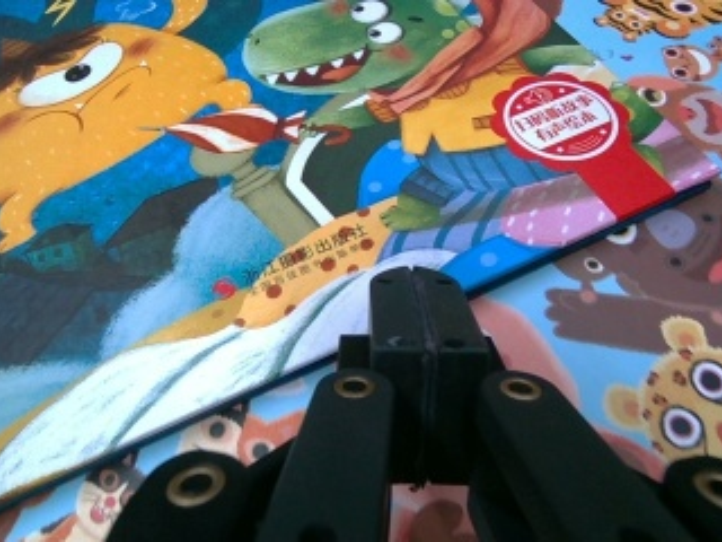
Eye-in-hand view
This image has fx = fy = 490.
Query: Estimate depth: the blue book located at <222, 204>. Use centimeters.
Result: 12.2 cm.
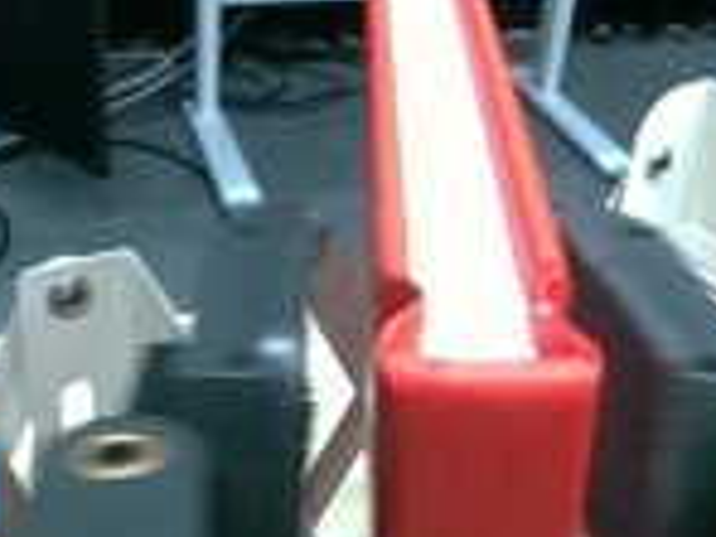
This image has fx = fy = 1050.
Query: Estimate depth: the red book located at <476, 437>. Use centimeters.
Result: 6.7 cm.
